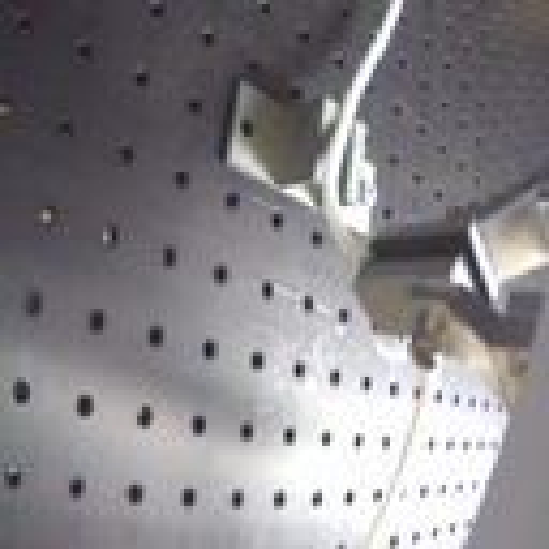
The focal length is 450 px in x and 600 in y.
From the camera, how far is the point at (255, 469) (cm)? Return JSON.
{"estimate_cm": 20.4}
If I'm looking through this camera, how far away is the point at (49, 482) (cm)? Return JSON.
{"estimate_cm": 14.9}
Need depth of the point at (298, 177) from the camera. Answer in cm. Return JSON.
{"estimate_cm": 19.3}
Checking: how far is the point at (456, 461) from my camera right now (cm)? Return JSON.
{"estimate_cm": 30.9}
Which is farther from the spot the photo was taken from, the point at (366, 40) or the point at (216, 225)? Return JSON.
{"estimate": "point at (366, 40)"}
